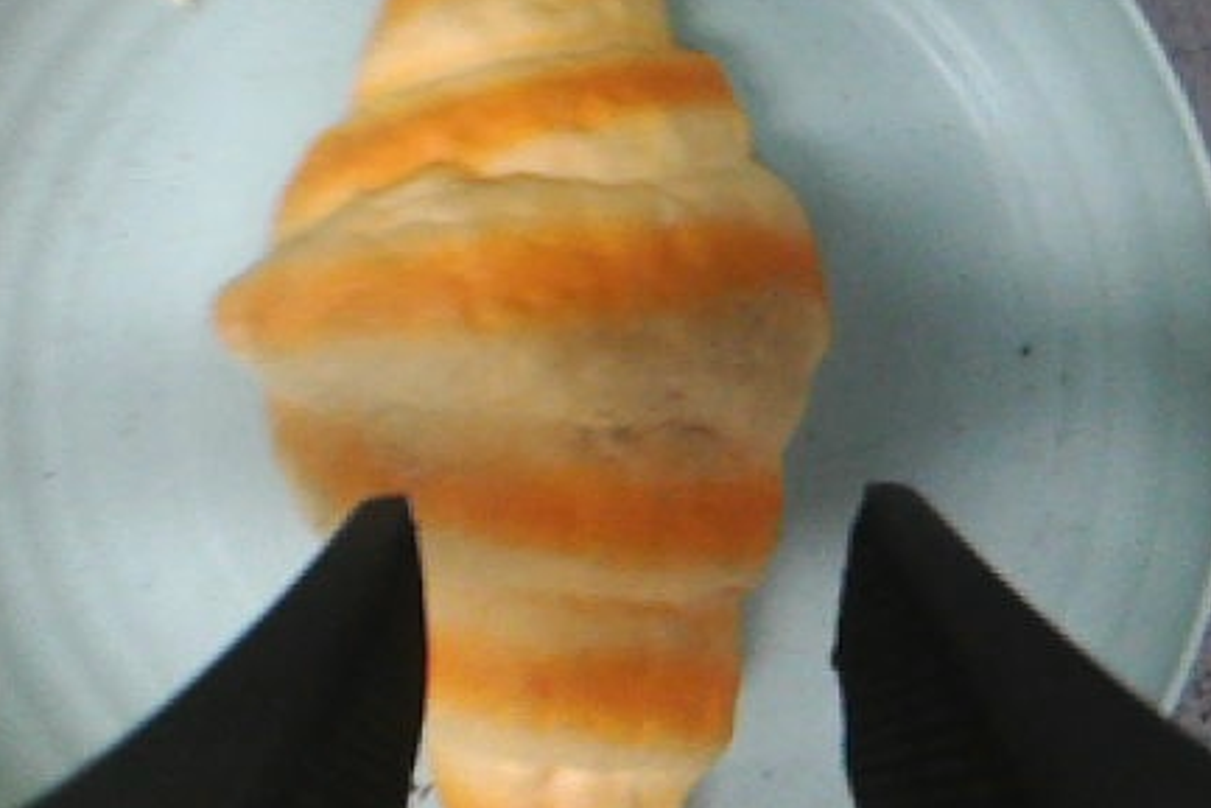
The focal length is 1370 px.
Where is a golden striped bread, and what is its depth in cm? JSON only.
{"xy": [527, 314], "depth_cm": 17.1}
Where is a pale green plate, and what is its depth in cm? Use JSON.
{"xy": [48, 515], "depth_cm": 20.2}
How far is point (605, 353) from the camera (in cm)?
17.5
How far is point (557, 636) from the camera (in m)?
0.181
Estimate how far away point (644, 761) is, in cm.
18.9
